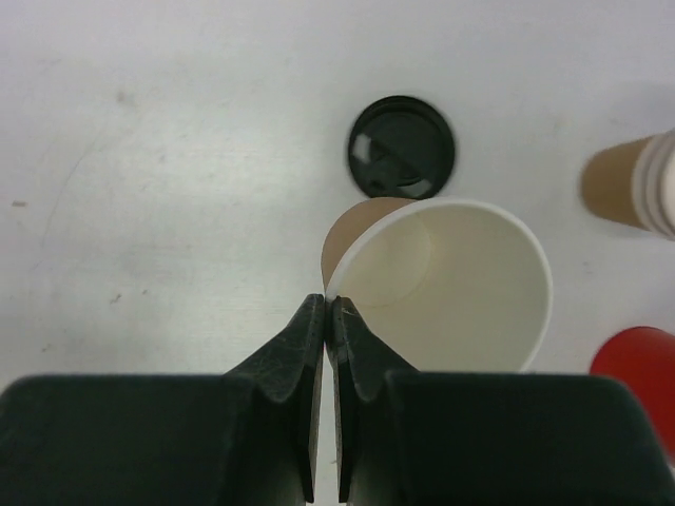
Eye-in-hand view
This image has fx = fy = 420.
Up or down: where is the kraft cup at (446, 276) in the image relative to the black lid?
down
Right or left? Which way must the kraft cup be moved for it to appear horizontally centred in the photo?
left
is the gripper left of the black lid? Reply YES or NO.
YES
When the kraft cup is moved over to the black lid, does it end up farther from the camera or closer to it?
farther
